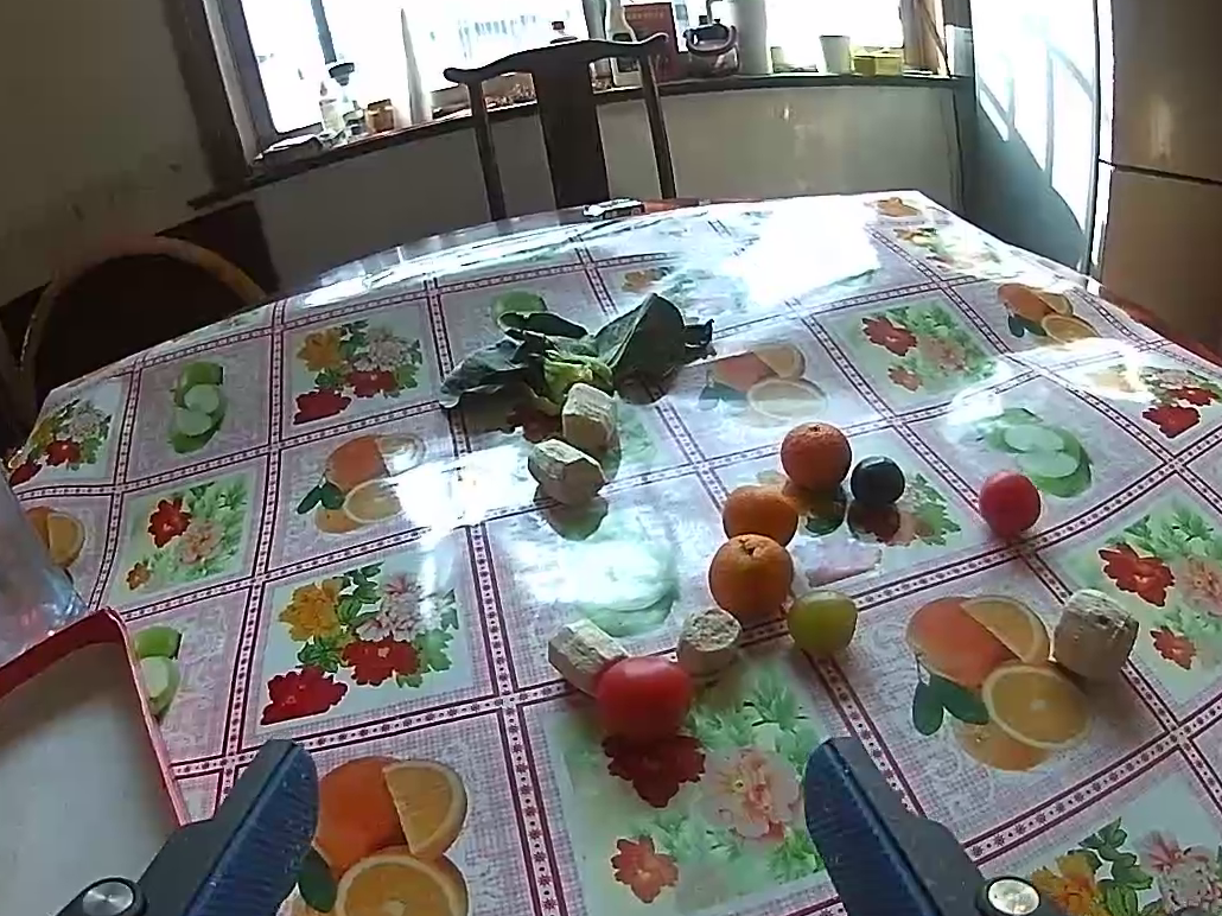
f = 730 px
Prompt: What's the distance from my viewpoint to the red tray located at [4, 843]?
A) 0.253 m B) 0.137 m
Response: A

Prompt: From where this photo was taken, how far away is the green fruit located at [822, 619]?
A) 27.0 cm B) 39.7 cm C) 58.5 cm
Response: A

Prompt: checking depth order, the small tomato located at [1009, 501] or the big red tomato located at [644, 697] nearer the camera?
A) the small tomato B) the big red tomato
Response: B

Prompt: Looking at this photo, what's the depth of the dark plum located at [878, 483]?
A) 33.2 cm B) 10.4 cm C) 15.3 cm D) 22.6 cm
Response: A

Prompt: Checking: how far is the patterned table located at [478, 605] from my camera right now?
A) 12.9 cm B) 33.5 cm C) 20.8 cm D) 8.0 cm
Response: B

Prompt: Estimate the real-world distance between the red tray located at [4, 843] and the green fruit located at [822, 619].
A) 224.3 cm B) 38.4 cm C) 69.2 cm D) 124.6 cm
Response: B

